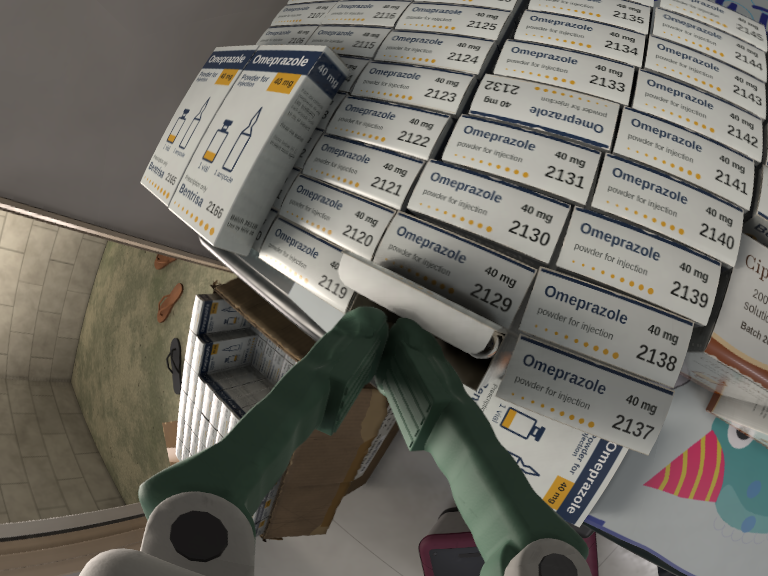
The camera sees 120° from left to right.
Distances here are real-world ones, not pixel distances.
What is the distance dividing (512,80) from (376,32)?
9.3 cm

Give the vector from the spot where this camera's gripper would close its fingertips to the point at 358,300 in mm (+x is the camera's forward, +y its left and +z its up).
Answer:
(27, 10, 15)

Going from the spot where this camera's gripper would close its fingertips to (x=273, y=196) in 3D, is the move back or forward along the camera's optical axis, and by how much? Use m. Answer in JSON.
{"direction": "forward", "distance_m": 0.051}

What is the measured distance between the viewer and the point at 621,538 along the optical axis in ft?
0.58

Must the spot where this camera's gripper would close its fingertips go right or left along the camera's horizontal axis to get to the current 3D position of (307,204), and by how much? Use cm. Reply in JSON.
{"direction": "left", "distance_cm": 3.7}

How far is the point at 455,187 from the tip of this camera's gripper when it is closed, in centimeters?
7.0

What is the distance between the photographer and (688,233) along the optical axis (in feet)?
0.34

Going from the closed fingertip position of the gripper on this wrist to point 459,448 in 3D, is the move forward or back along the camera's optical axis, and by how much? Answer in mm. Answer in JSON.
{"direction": "back", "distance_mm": 46}

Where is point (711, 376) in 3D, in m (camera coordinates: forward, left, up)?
(0.126, -0.160, -0.043)

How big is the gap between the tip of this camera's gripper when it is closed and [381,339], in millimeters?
15

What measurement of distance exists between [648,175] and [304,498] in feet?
2.13

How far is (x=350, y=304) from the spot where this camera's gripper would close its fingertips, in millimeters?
32

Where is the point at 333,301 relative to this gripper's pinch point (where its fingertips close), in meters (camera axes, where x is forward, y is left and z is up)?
(0.028, 0.022, 0.015)

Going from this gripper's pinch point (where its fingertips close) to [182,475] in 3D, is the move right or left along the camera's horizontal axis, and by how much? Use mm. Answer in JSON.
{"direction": "left", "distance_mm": 35}

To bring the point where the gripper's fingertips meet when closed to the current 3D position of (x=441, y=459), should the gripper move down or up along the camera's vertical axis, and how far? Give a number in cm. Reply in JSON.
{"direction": "down", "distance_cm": 2.7}

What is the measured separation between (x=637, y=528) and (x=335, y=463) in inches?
18.37

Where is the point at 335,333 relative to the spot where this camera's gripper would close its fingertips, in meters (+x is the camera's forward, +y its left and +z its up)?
(-0.020, 0.014, 0.006)

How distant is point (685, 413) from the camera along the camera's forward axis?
0.18m

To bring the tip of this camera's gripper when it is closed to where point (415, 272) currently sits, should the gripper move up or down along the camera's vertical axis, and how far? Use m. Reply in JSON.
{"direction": "up", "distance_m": 0.027}

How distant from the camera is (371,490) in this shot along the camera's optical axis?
98.5 cm
